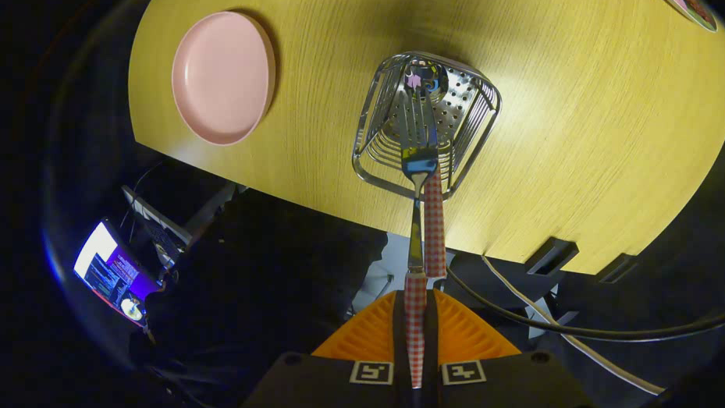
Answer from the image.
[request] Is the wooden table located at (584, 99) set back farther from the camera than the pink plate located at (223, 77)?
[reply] No
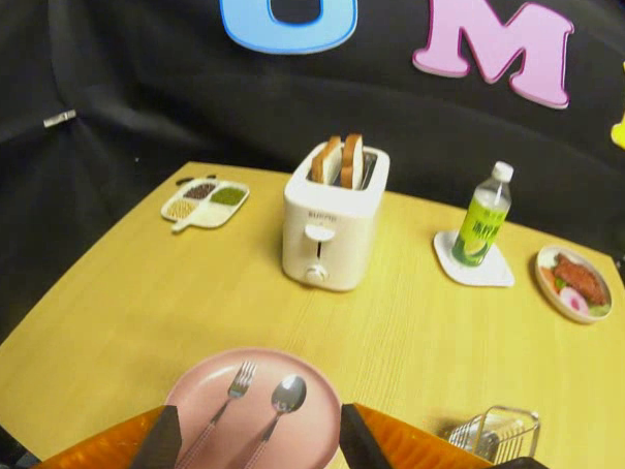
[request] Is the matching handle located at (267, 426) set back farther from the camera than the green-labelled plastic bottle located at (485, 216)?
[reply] No
